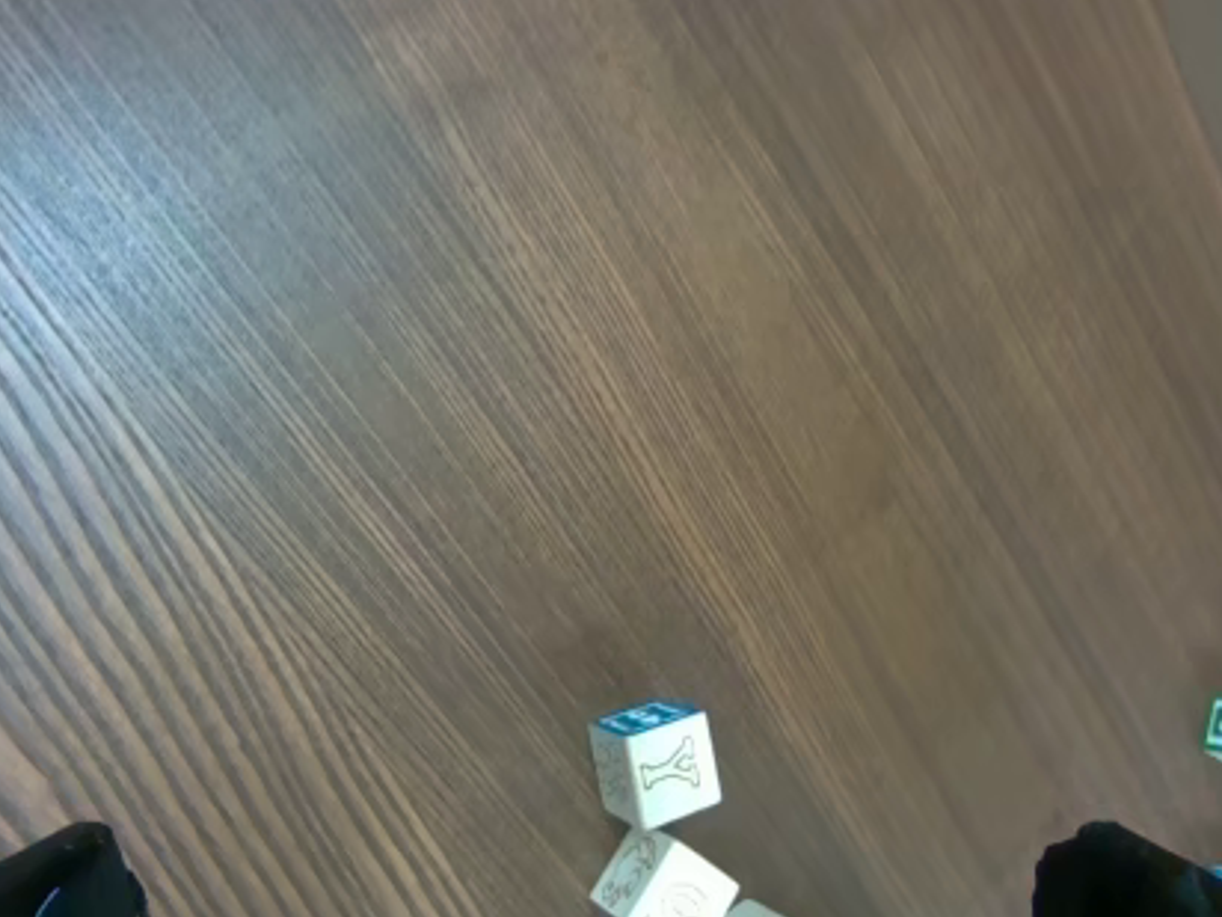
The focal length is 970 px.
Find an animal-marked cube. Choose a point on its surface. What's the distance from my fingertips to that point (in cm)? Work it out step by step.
Where the fingertips would meet: at (591, 874), depth ≈ 9.5 cm
Animal-marked cube: at (654, 758), depth ≈ 29.8 cm
Forward = object depth − fingertip depth = 29.8 − 9.5 = 20.3 cm
Right of the fingertips ≈ 1.7 cm
Down from the fingertips ≈ 3.6 cm
Total distance = √(forward² + right² + down²) = √(20.3² + 1.7² + 3.6²) = 20.7 cm
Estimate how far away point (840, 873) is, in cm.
36.5
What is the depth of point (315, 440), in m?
0.286
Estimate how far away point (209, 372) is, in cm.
27.4
